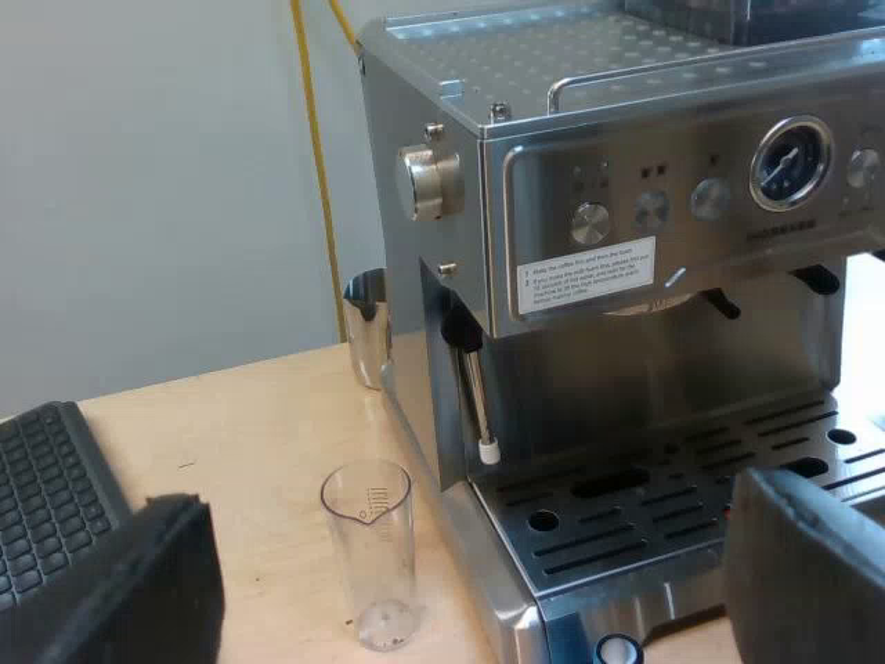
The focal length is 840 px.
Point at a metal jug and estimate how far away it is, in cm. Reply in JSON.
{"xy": [367, 327], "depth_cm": 74.5}
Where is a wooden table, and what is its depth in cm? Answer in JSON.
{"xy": [249, 429], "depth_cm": 73.3}
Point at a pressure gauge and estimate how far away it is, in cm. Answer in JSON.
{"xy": [790, 162], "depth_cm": 39.4}
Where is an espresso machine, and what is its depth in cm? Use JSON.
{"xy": [622, 208], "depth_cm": 37.6}
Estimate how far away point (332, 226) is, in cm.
116.2
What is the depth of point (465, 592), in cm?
55.6
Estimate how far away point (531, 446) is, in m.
0.573
